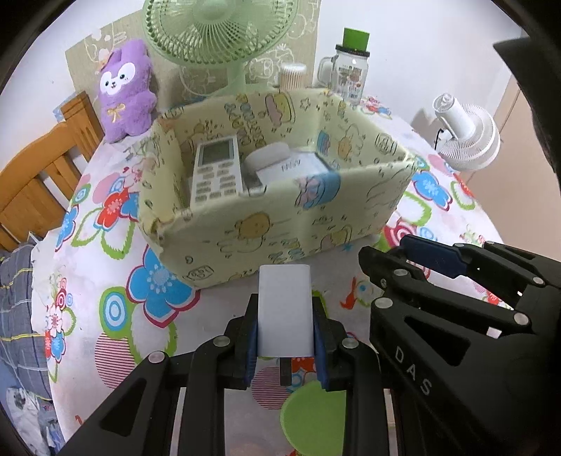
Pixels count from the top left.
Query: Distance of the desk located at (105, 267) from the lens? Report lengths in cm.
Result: 18.2 cm
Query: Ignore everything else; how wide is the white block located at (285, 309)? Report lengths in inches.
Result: 1.0 in
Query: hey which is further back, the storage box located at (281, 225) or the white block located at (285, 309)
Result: the storage box
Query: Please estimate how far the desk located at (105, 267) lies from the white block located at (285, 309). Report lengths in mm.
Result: 220 mm
